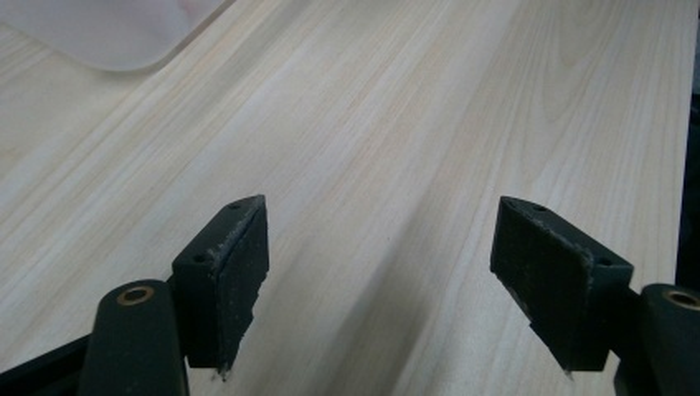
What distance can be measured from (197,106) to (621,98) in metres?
0.208

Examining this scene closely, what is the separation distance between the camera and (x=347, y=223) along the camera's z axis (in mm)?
134

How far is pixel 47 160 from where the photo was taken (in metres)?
0.126

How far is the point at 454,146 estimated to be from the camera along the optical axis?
15.6 cm

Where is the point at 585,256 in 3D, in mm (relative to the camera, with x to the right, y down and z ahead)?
(42, 10, 64)

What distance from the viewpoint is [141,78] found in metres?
0.146

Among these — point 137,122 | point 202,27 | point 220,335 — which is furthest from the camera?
point 202,27

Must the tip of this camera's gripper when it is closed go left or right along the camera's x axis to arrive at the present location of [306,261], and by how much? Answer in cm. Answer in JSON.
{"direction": "left", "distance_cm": 2.5}

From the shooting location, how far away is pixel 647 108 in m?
0.185

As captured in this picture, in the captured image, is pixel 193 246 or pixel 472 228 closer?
pixel 193 246

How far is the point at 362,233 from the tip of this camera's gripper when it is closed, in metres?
0.021

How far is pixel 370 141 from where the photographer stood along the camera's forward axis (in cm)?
15.1

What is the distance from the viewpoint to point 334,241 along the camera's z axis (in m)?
0.130

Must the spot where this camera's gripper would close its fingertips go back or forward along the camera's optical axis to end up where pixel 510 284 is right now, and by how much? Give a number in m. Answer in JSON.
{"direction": "back", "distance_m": 0.028}

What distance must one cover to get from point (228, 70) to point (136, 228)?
76 millimetres

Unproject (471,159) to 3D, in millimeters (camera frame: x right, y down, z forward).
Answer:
(52, -17, 155)

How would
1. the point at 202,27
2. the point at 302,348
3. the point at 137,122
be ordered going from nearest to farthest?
1. the point at 302,348
2. the point at 137,122
3. the point at 202,27

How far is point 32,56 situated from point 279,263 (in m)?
0.131

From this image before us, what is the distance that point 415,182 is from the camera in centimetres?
14.6

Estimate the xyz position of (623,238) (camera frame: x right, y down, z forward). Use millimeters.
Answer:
(115, 17, 149)

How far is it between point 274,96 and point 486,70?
105mm

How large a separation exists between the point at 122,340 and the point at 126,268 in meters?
0.075

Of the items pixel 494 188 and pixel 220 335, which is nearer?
pixel 220 335

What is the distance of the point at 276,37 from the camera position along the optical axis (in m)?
0.166

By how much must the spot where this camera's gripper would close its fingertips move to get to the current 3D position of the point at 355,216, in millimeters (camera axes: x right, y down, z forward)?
(-7, 0, 22)

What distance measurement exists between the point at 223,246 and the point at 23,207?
99 millimetres
